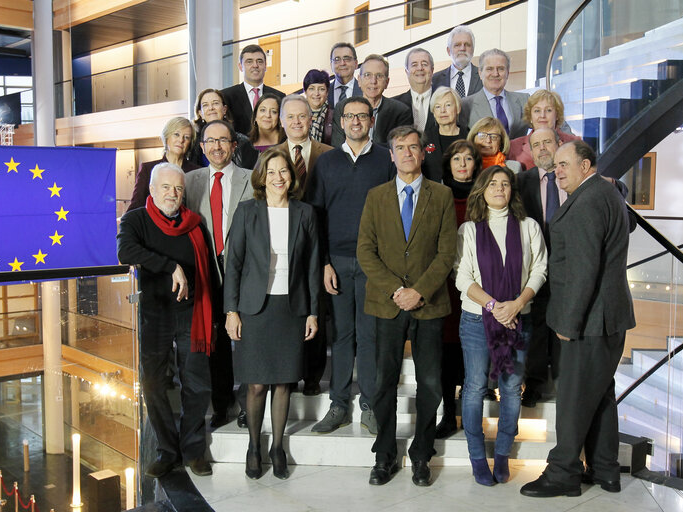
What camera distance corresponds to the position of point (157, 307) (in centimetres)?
335

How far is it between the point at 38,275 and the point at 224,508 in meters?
1.28

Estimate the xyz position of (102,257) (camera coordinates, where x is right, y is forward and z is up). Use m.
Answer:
(-2.91, 8.66, -0.02)

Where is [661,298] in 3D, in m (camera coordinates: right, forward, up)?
(1.82, 4.09, -0.24)

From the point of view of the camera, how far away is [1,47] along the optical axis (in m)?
11.1

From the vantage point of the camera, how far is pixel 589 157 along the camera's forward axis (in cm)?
321

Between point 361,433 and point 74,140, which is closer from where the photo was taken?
point 361,433

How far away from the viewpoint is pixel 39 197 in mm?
7927

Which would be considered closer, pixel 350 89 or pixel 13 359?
pixel 13 359

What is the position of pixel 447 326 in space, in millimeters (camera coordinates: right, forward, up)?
(525, 3556, -350)

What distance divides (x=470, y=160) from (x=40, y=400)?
8.45ft

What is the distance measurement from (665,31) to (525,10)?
1.28 meters

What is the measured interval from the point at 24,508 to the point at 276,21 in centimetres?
581

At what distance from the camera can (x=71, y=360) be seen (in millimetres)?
3817

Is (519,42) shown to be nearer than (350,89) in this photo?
No

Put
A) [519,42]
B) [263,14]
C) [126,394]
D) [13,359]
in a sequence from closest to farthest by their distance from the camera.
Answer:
[13,359], [126,394], [519,42], [263,14]

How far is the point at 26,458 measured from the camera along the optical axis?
402cm

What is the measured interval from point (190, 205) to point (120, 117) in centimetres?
816

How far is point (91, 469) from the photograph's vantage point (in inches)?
171

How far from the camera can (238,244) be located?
3317 mm

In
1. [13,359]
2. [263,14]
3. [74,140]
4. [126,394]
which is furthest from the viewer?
[74,140]

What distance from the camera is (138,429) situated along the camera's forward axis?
138 inches

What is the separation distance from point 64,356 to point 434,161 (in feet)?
7.13
